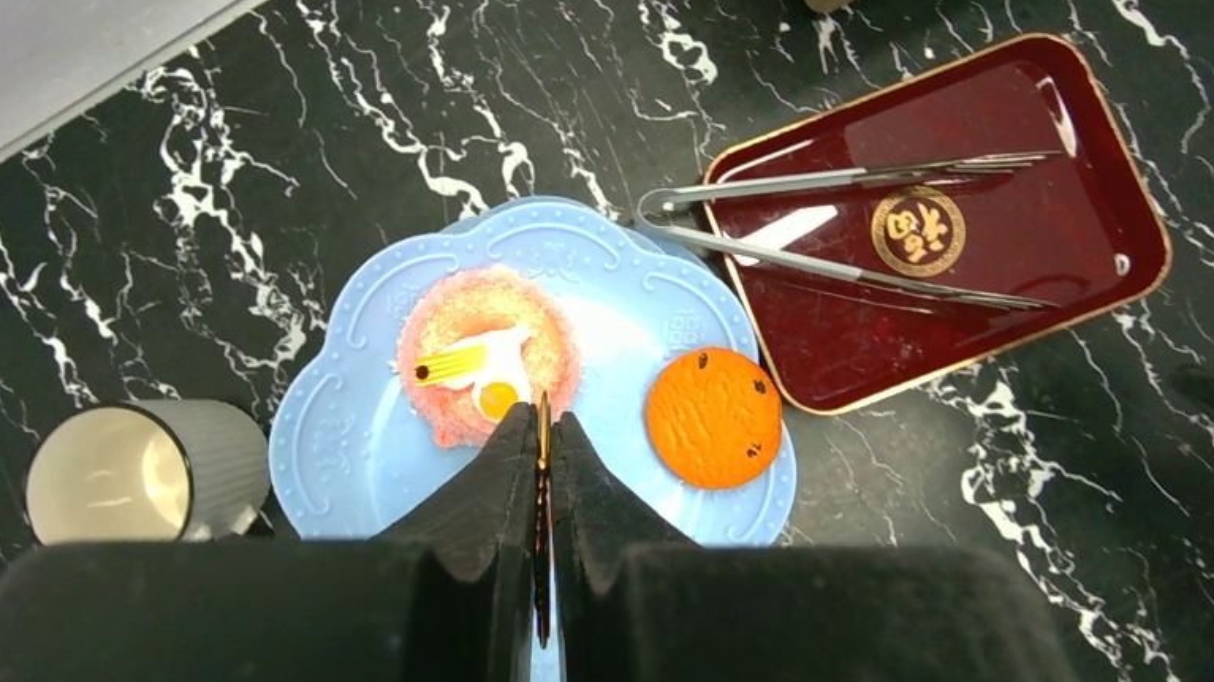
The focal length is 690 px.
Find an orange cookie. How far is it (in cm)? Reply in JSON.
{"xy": [714, 415], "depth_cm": 20.7}
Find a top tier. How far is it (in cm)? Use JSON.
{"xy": [355, 410], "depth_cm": 20.5}
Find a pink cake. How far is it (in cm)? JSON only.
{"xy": [548, 328], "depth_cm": 19.0}
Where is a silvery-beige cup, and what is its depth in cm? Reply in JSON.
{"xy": [132, 470], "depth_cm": 35.3}
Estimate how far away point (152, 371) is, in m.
0.435
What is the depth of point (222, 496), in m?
0.359
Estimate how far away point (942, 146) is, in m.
0.416
